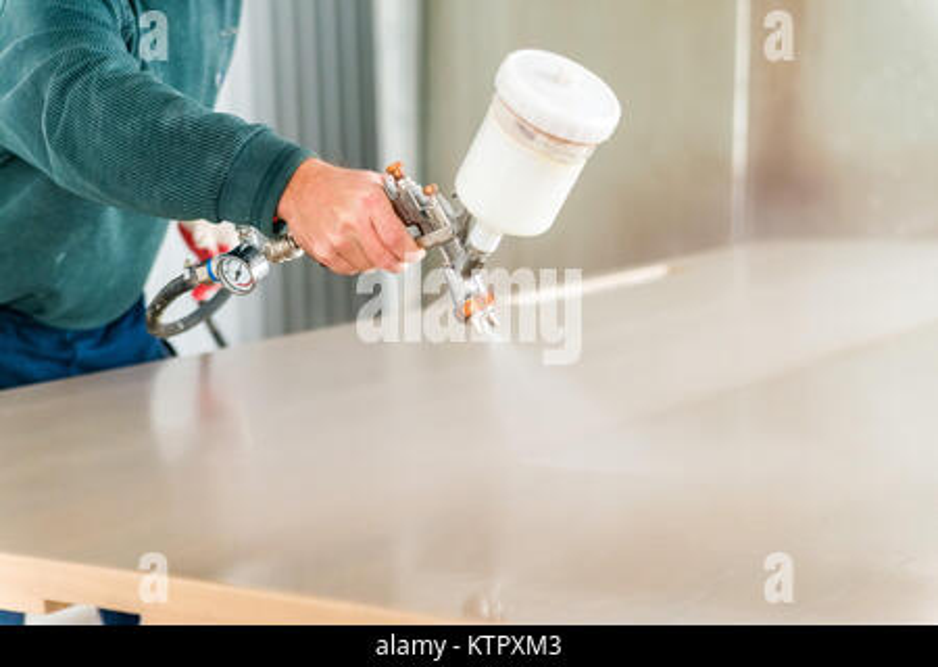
- Tell me the distance between the camera and the paint cup lid near 559,96. A rough figure will do.
- approx. 4 ft
- Find the distance between the point at 71,76 and the spray gun near 484,205. A rough figure will do.
- approx. 1 ft
- Tell me the distance between the camera and the point at 13,505. A rough figure will do.
- approx. 4 ft
- Give me the range from the camera to the point at 5,509. A rough figure will do.
- approx. 4 ft
- How much distance separates the camera from the spray gun near 484,205? A rough figure will do.
- approx. 4 ft
- The point at 71,76 closer than 8 ft to the lens?
- yes
- What's the distance from my viewpoint to the point at 7,99? A rough figure will do.
- approx. 4 ft
